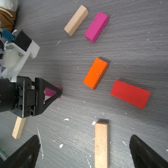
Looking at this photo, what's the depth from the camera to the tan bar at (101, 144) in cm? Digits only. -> 17.7
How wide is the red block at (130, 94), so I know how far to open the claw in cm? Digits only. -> 2.9
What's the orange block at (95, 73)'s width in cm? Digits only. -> 3.1
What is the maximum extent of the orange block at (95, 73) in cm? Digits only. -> 6.0
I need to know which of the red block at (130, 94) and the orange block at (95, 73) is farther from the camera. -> orange block
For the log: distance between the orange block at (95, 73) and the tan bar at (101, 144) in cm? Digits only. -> 13.2
